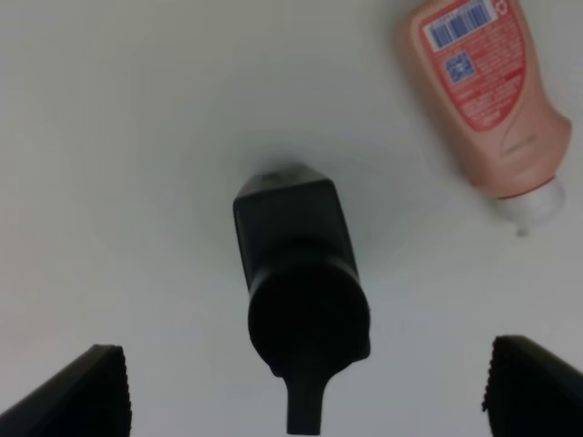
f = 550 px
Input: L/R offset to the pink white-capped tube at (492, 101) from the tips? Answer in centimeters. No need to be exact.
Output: Right 8 centimeters
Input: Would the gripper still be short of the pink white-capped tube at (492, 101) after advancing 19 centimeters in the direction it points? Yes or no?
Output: No
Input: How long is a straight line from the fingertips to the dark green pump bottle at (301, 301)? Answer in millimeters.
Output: 14 millimeters
